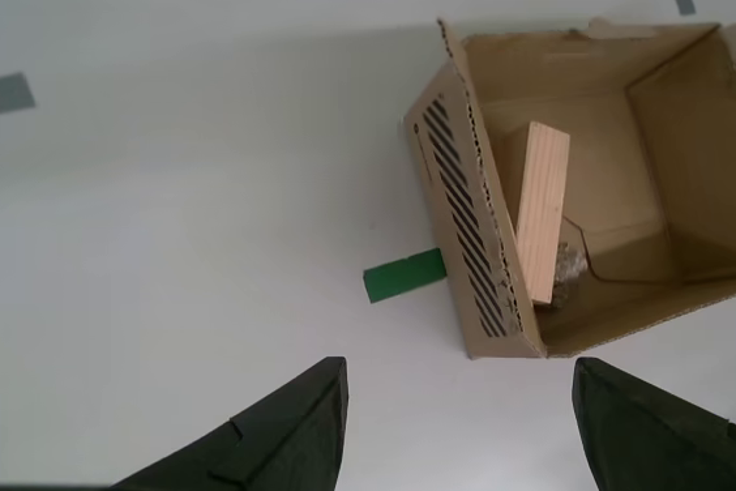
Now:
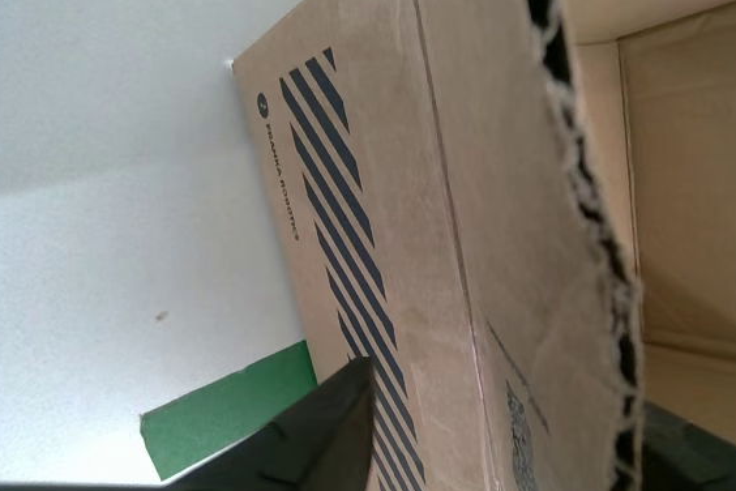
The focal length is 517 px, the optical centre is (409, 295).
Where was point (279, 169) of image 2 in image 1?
[423, 153]
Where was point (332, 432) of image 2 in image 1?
on the gripper
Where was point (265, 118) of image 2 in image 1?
[417, 133]
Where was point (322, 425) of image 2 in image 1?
on the gripper
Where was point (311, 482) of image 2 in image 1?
on the gripper
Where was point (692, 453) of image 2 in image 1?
on the gripper
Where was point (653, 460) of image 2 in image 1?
on the gripper
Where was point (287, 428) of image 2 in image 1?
on the gripper
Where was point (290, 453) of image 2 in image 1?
on the gripper
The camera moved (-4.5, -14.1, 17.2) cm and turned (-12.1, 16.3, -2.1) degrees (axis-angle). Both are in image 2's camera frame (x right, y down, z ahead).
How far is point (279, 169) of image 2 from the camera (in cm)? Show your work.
In image 1: (423, 153)
Lens distortion: small
With the camera's turn undone = (423, 153) rotated by (12.1, -16.3, 2.1) degrees = (275, 16)
Shift in y = 16 - 169 = -153 px
Pixels from centre = 16 - 295 = -279 px
Depth = (focal length * move down - pixels from centre * move ahead) / shift = (517 * (-14.1) - (-279) * 17.2) / (-153) = (-7289.7 - (-4798.8)) / (-153) = -2490.9 / (-153) = 16.3 cm
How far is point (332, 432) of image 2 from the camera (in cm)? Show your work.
In image 1: it moves with the camera, so can't triangulate
Depth ≈ 7.0 cm
